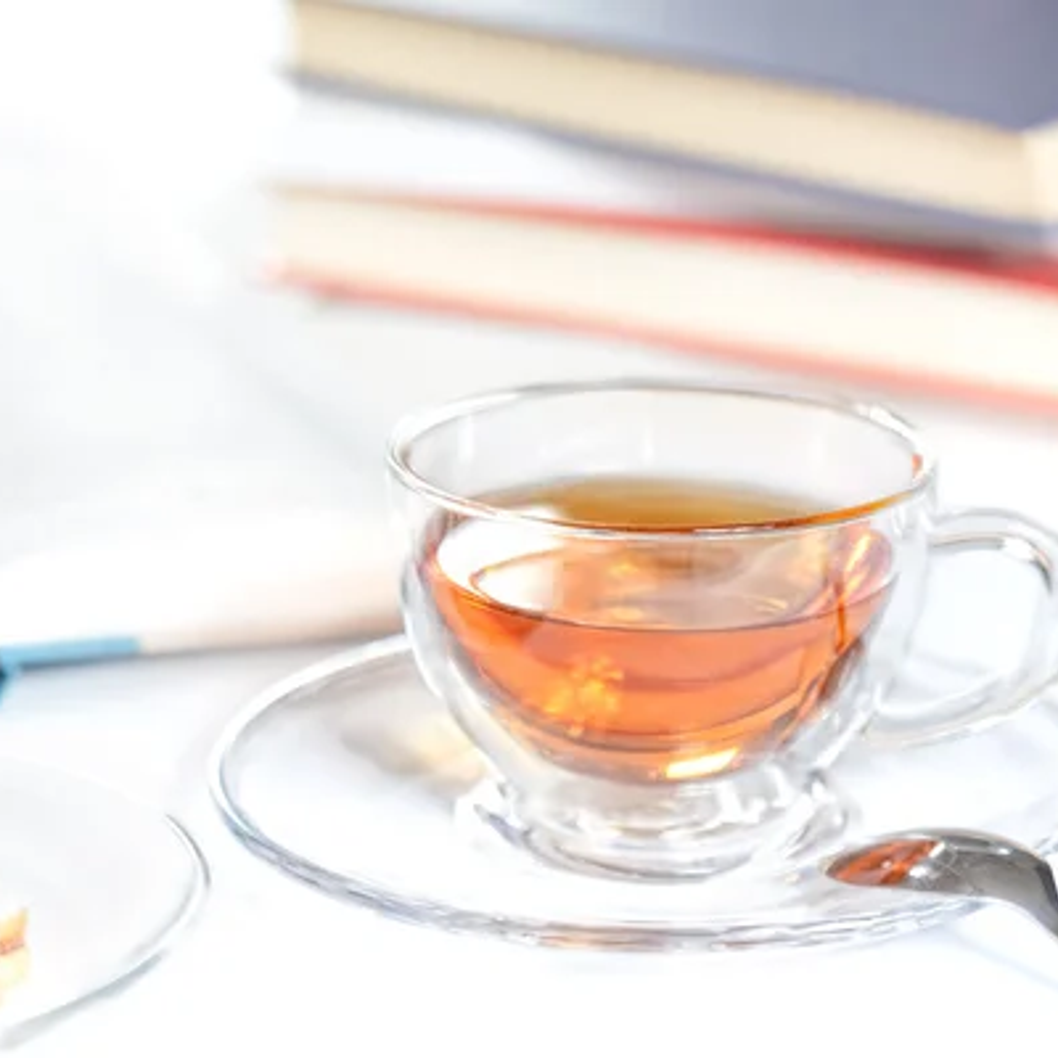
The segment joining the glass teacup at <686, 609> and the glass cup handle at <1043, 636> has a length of 68 mm.
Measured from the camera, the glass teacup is 622 mm away.
